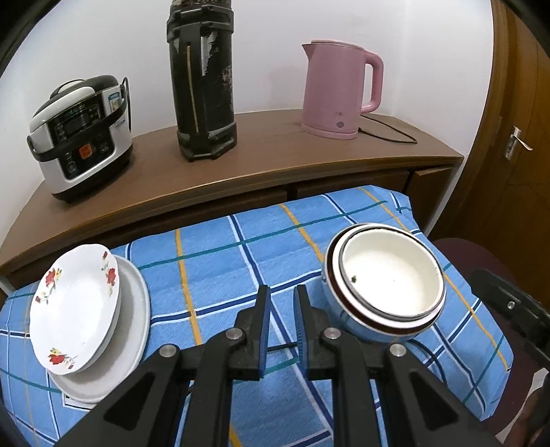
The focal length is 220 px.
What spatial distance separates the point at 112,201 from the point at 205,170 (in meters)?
0.162

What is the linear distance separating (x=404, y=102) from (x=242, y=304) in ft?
3.286

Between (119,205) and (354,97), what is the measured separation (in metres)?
0.493

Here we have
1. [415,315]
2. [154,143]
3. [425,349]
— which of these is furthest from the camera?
[154,143]

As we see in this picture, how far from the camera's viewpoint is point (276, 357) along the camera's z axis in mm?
167

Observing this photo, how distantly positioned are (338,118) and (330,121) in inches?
0.77

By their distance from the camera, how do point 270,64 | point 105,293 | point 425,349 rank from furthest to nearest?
1. point 270,64
2. point 105,293
3. point 425,349

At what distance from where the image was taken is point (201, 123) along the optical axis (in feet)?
0.984

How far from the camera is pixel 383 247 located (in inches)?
8.27

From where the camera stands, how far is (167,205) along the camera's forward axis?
0.278 m

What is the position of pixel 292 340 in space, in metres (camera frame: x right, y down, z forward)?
(0.016, 0.109, 0.180)

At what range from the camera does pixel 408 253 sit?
7.68 inches

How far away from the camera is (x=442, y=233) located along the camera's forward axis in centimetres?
70.8

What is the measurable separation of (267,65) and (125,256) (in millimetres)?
622

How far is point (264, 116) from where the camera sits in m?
0.567

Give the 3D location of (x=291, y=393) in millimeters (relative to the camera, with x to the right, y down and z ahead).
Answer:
(13, 144, 142)

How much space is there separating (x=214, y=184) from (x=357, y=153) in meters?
0.276

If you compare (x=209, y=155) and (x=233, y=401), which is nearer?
(x=233, y=401)

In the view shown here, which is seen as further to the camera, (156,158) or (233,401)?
(156,158)

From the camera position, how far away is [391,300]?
0.631ft

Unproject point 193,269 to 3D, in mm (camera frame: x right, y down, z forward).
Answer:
(-95, 52, 235)

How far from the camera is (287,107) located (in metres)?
0.643
